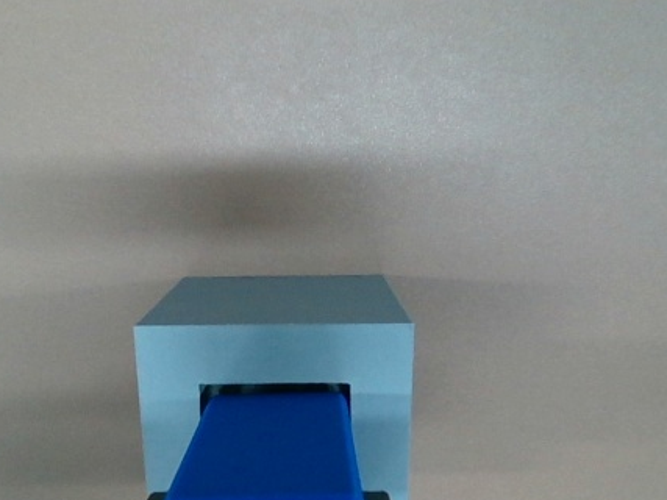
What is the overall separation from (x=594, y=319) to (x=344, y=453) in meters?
0.17

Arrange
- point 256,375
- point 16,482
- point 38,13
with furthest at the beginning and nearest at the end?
point 16,482, point 38,13, point 256,375

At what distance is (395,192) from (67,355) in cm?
16.6

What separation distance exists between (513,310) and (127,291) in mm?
174

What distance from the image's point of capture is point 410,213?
0.876 feet

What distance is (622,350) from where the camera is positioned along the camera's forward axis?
280 millimetres

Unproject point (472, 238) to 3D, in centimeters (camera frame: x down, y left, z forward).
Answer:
(-0.5, -6.1, 27.0)

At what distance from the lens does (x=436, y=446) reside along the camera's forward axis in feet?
0.93

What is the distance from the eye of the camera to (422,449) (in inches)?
11.11

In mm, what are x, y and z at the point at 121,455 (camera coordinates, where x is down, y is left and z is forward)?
(98, 102, 277)

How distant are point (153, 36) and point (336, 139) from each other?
86mm

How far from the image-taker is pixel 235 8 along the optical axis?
0.828 ft

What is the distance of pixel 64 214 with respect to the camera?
261 millimetres

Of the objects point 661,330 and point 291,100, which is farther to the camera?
point 661,330

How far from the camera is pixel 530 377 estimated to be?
0.28m

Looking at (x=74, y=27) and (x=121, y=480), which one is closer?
(x=74, y=27)

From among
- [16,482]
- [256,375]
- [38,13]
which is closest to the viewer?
[256,375]

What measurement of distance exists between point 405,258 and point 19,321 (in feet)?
0.58

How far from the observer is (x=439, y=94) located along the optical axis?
0.26 m

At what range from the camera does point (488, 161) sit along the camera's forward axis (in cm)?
26.5

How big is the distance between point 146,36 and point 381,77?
99mm

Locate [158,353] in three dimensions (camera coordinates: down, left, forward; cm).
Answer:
(3.4, 5.7, 19.1)

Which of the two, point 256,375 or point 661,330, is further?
point 661,330
